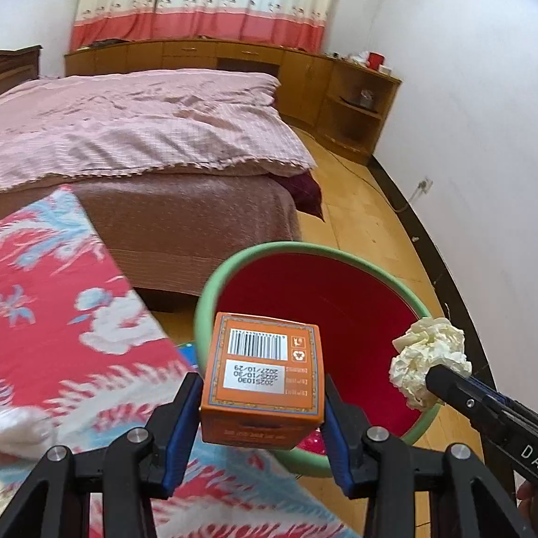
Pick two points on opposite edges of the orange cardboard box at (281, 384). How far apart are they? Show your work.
True size ~ 4.2 cm
Opposite edges: (205, 376), (323, 389)
Apparent size = sqrt((323 - 205)**2 + (389 - 376)**2) = 119 px
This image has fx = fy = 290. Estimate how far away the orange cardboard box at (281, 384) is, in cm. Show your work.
Depth = focal length * true size / apparent size = 290 * 4.2 / 119 = 10.2 cm
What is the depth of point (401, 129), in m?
1.492
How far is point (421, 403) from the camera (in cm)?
16.1
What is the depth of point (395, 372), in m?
0.175
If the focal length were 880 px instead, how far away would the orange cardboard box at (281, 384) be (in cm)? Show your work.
Depth = focal length * true size / apparent size = 880 * 4.2 / 119 = 31.1 cm
